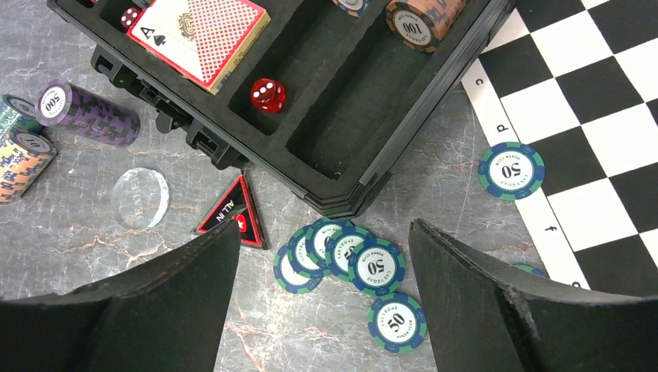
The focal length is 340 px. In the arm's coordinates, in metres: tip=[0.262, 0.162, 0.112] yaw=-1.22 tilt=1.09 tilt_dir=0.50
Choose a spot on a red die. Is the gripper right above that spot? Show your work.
Red die: pixel (268, 91)
Going straight down, the gripper lands at: (362, 234)
Error right in the image ≈ -0.050 m
Error up in the image ≈ 0.092 m
Image right, in the arm's axes = (cos(yaw), sin(yaw)) = (cos(-1.22), sin(-1.22)) = (0.344, -0.939)
Image up, in the arm's axes = (-sin(yaw), cos(yaw)) = (0.939, 0.344)
Move = error right × image right + error up × image up = -0.050 × (0.344, -0.939) + 0.092 × (0.939, 0.344) = (0.069, 0.079) m
New position = tip + move = (0.262, 0.162) + (0.069, 0.079) = (0.331, 0.241) m
Length of the move = √(0.069² + 0.079²) = 0.105 m
Lined up (within 0.02 m)? 0.105 ≥ 0.02, so no
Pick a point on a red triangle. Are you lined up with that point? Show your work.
Red triangle: pixel (233, 207)
Going straight down, the gripper lands at: (362, 234)
Error right in the image ≈ -0.104 m
Error up in the image ≈ 0.023 m
Image right, in the arm's axes = (cos(yaw), sin(yaw)) = (cos(-1.22), sin(-1.22)) = (0.344, -0.939)
Image up, in the arm's axes = (-sin(yaw), cos(yaw)) = (0.939, 0.344)
Move = error right × image right + error up × image up = -0.104 × (0.344, -0.939) + 0.023 × (0.939, 0.344) = (-0.014, 0.106) m
New position = tip + move = (0.262, 0.162) + (-0.014, 0.106) = (0.248, 0.268) m
Length of the move = √((-0.014)² + 0.106²) = 0.107 m
Lined up (within 0.02 m)? 0.107 ≥ 0.02, so no
